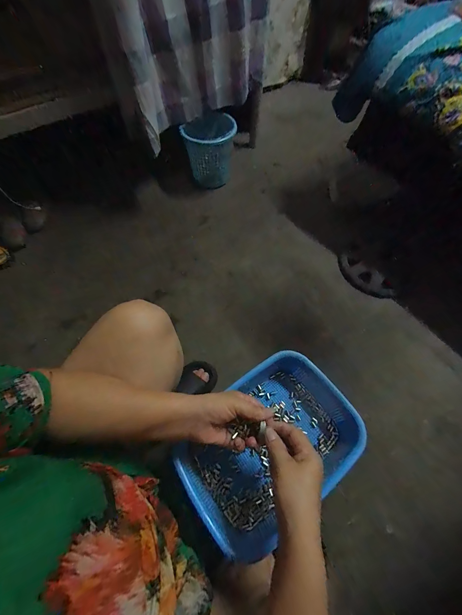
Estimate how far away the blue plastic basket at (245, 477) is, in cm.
44.1
